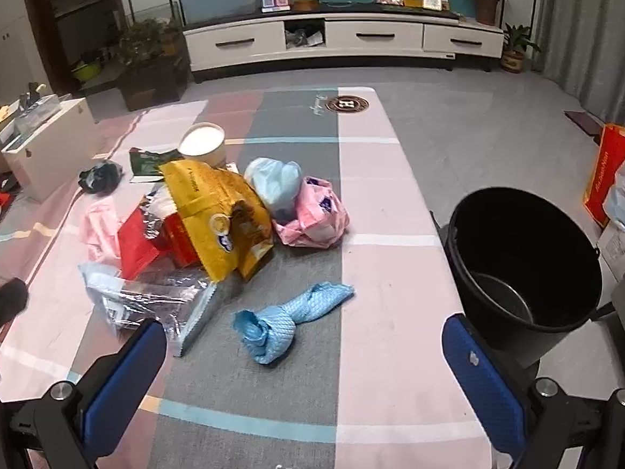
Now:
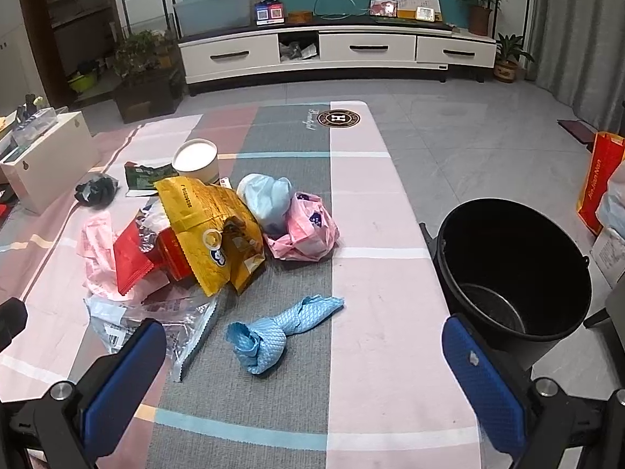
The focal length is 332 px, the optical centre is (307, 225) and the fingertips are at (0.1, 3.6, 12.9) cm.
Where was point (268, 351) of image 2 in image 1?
[277, 340]
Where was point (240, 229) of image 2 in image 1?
[248, 214]
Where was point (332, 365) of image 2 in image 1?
[342, 355]
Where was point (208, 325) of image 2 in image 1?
[214, 313]
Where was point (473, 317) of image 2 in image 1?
[482, 309]
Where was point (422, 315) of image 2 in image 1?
[432, 304]
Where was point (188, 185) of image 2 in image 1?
[194, 169]
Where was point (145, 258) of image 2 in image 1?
[150, 245]
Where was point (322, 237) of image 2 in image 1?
[332, 223]
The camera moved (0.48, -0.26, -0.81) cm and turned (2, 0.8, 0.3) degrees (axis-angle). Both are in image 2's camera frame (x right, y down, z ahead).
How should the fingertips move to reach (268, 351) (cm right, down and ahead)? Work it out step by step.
Same point in image 1: (277, 340)
Lens distortion: small
Corrected for the turn = (277, 340) rotated by (-2, -0.8, -0.3) degrees = (273, 353)
Parallax in x = 273 - 268 = 5 px, too small to triangulate
Estimated depth ≈ 25.9 cm
Right of the camera ≈ -3.2 cm
Down from the camera ≈ 10.4 cm
From the fingertips = (right, down, depth) - fingertips = (-3.2, 10.4, 25.9) - (0.1, 3.6, 12.9) = (-3.3, 6.8, 13.0) cm
Between the fingers? no
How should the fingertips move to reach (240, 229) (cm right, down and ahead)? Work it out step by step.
Same point in image 1: (248, 214)
Lens distortion: small
Corrected for the turn = (248, 214) rotated by (-2, -0.8, -0.3) degrees = (243, 226)
Parallax in x = 243 - 240 = 3 px, too small to triangulate
Estimated depth ≈ 31.3 cm
Right of the camera = (x - centre x) × depth / focal length = (240 - 307) × 31.3 / 332 = -6.3 cm
Down from the camera = (y - centre y) × depth / focal length = (229 - 225) × 31.3 / 332 = 0.4 cm
From the fingertips = (right, down, depth) - fingertips = (-6.3, 0.4, 31.3) - (0.1, 3.6, 12.9) = (-6.4, -3.2, 18.4) cm
Between the fingers? no
